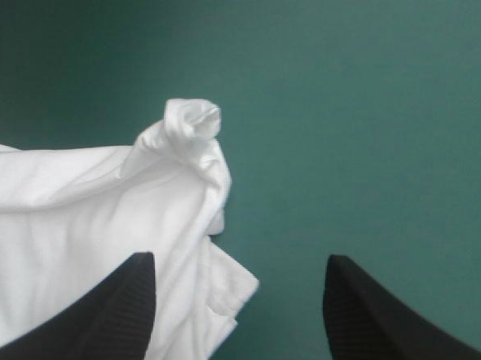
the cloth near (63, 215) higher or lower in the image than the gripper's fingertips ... Higher
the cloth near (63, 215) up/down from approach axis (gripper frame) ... 1.5 in down
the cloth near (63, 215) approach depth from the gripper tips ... 4.8 in
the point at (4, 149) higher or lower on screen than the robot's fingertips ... Higher
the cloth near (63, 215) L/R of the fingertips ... Left
